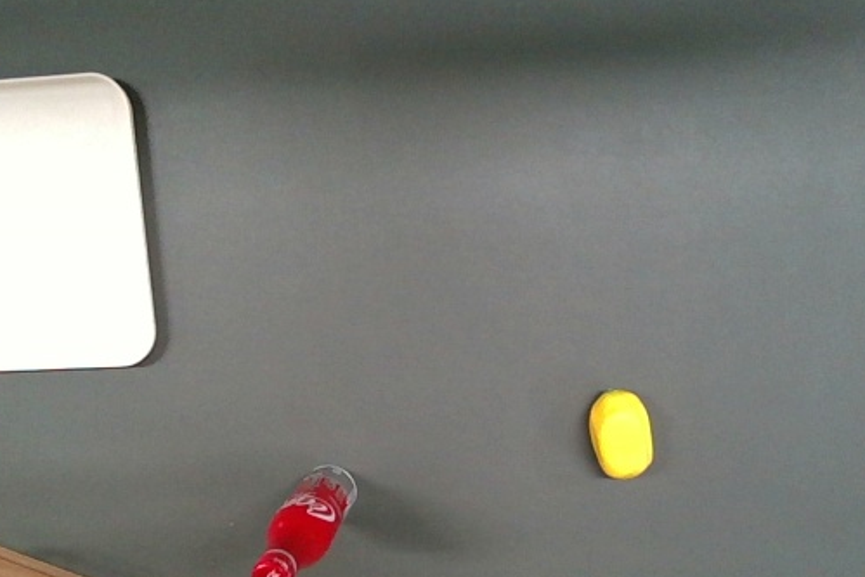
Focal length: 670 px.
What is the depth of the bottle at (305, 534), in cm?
54.4
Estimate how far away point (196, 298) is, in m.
0.626
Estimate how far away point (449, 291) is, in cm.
61.0
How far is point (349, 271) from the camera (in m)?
0.613
